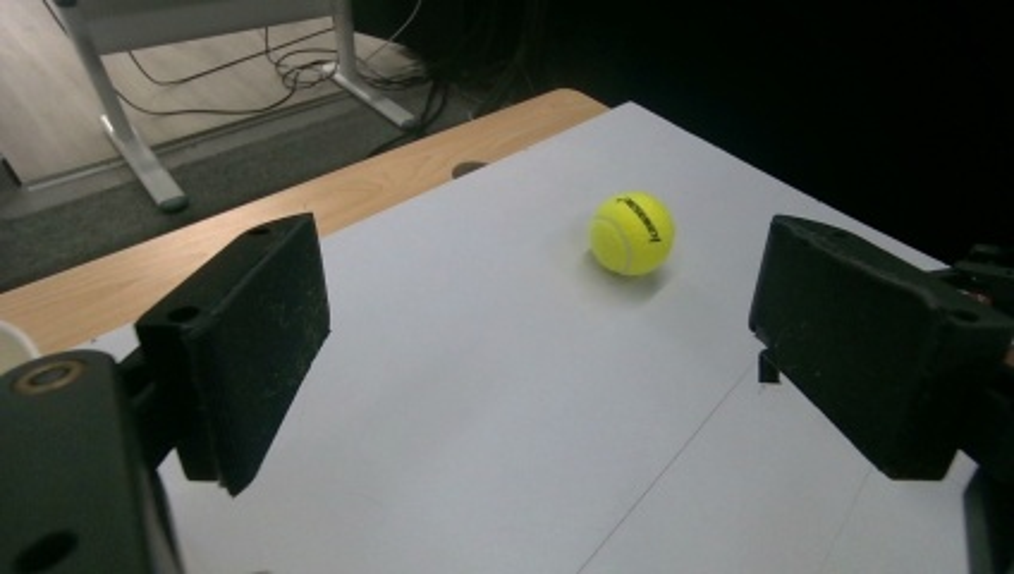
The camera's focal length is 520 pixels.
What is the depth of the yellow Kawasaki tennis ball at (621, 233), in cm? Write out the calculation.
True size: about 6.3 cm
Opposite edges: (589, 233), (673, 233)
Size in the image = 673 - 589 = 84 px
Distance = focal length * true size / size in the image = 520 * 6.3 / 84 = 39.0 cm
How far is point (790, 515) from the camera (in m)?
0.301
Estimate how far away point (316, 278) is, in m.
0.096
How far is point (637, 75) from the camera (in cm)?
135.8
